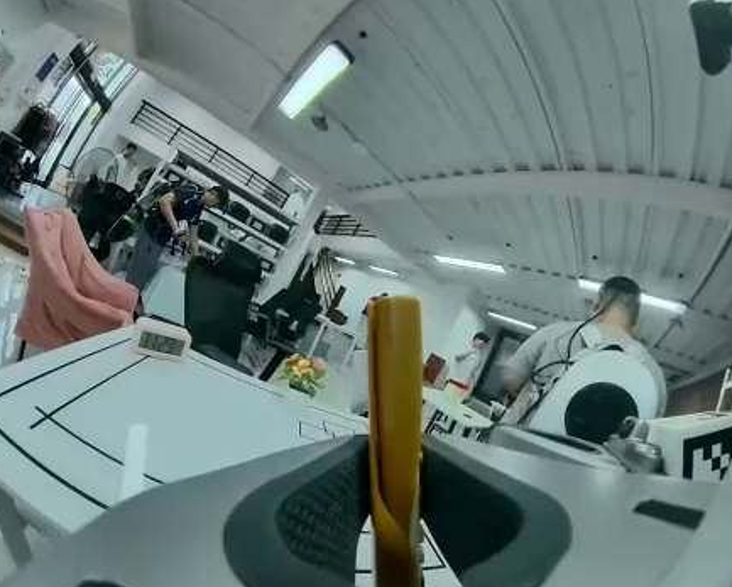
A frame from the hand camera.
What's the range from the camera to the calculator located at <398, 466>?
84 mm.
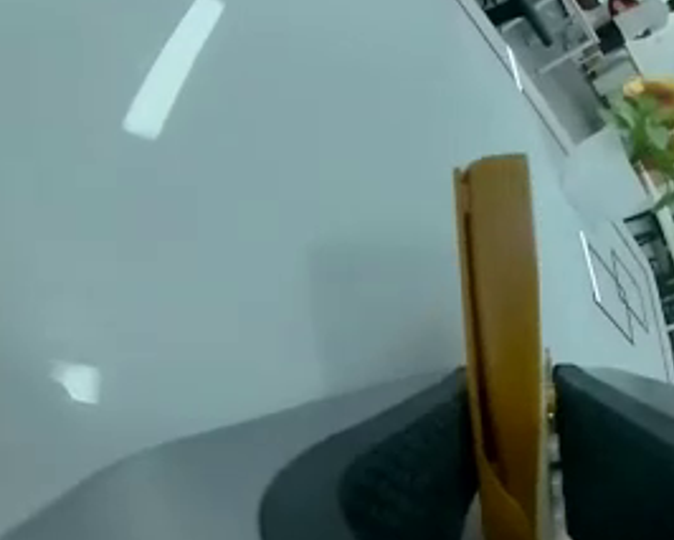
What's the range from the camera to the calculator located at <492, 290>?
85 mm.
